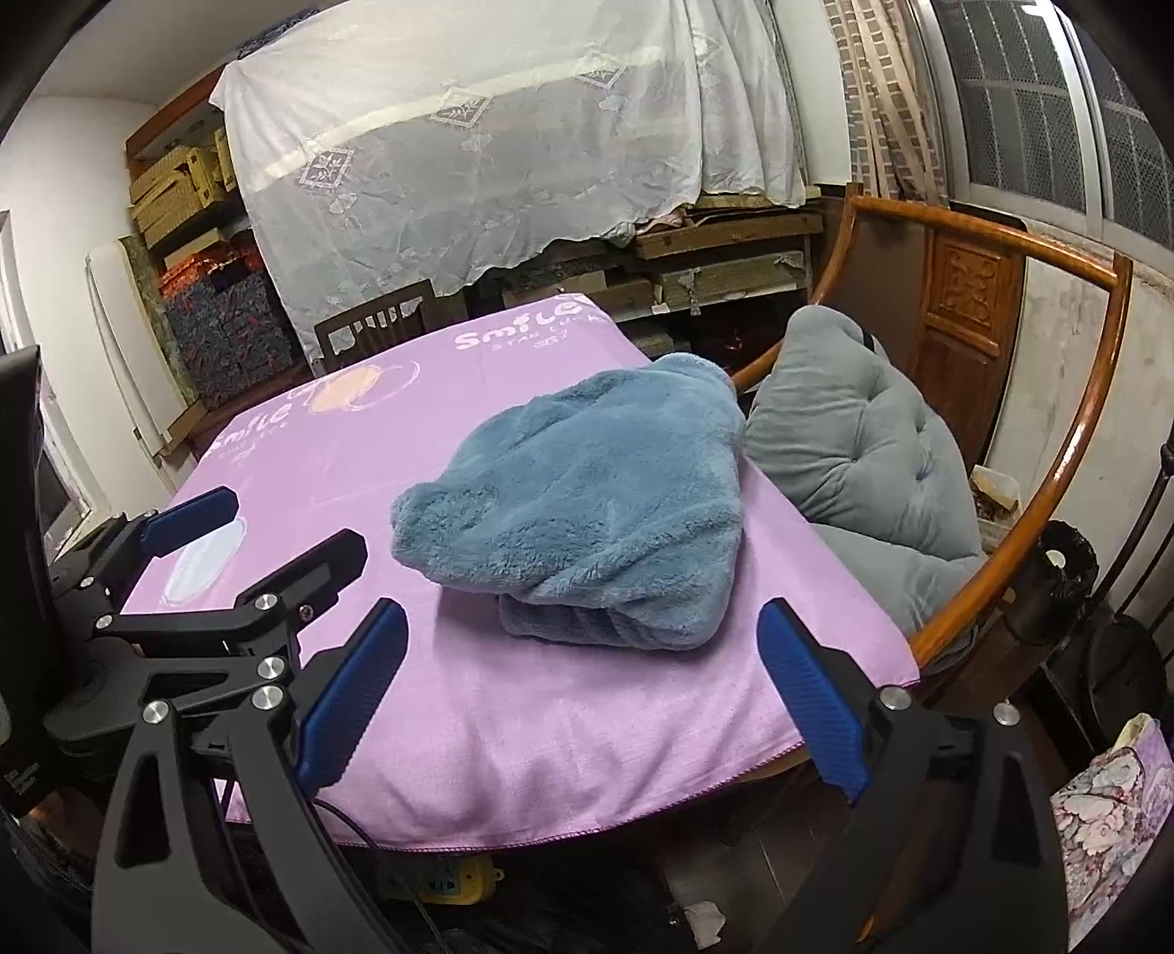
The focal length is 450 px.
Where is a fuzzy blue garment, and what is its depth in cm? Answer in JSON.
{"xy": [593, 505], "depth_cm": 22.7}
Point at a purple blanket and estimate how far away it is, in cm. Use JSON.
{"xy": [499, 740], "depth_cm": 21.0}
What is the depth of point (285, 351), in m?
1.346
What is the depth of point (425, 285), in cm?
107.7
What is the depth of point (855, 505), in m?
0.443
